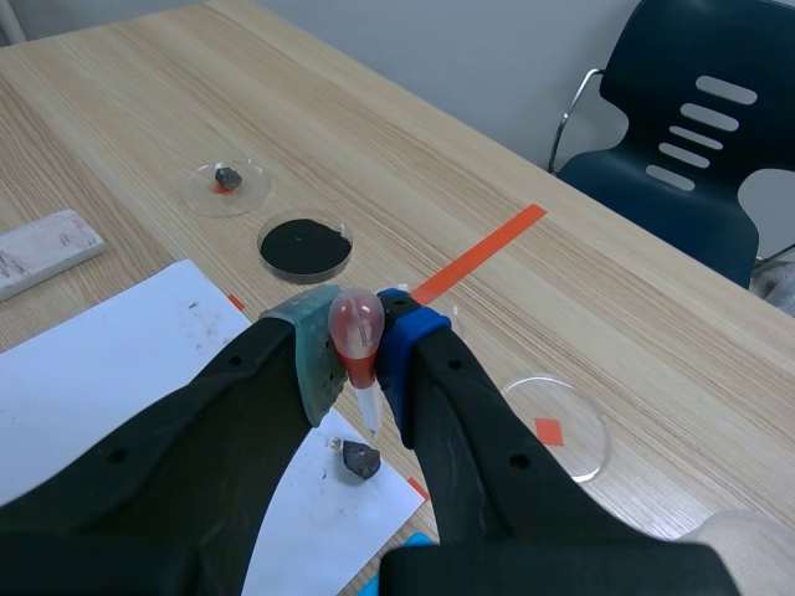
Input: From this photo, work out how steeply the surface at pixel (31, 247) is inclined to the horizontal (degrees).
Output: 2
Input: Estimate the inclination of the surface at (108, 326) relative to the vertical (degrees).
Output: 89
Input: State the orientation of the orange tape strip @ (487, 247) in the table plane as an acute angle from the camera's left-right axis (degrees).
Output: 45
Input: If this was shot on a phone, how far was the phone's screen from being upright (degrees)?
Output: 52
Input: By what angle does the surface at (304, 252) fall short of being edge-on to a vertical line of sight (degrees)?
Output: 88
